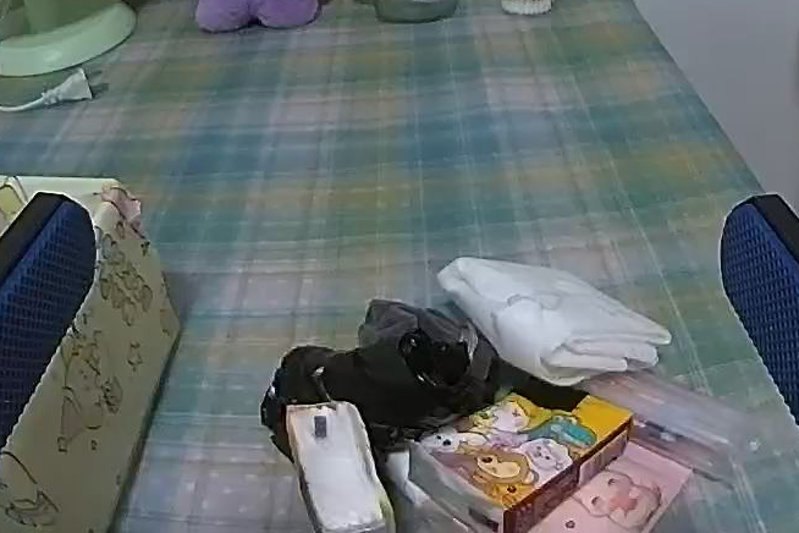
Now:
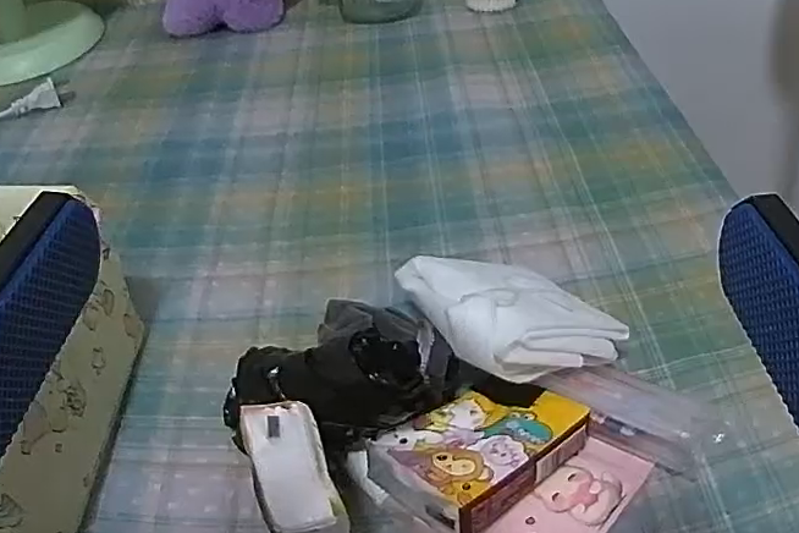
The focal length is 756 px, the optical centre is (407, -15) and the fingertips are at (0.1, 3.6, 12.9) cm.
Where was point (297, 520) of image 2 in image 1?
[345, 521]
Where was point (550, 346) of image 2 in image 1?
[594, 350]
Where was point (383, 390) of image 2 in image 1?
[429, 391]
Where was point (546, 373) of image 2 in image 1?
[589, 377]
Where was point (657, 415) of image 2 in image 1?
[697, 421]
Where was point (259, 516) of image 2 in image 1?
[301, 517]
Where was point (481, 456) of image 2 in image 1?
[525, 459]
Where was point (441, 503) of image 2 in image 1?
[486, 505]
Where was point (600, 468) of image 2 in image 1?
[639, 473]
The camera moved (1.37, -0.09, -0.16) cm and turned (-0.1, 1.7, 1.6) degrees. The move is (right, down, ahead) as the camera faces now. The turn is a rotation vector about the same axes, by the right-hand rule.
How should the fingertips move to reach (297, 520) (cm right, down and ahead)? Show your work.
In image 1: (345, 521)
Lens distortion: too large to triangulate
Depth ≈ 18.4 cm
Right of the camera ≈ -3.3 cm
Down from the camera ≈ 16.1 cm
Offset = (right, down, depth) - fingertips = (-3.3, 16.1, 18.4) - (0.1, 3.6, 12.9) = (-3.4, 12.5, 5.5) cm
Would closing now pinch that exact spot? no
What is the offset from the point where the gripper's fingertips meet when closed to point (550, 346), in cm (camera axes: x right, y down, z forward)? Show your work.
In image 1: (594, 350)
Lens distortion: too large to triangulate
Depth ≈ 26.6 cm
Right of the camera ≈ 5.5 cm
Down from the camera ≈ 14.0 cm
Offset = (right, down, depth) - fingertips = (5.5, 14.0, 26.6) - (0.1, 3.6, 12.9) = (5.4, 10.4, 13.7) cm
Would closing now pinch that exact spot? no
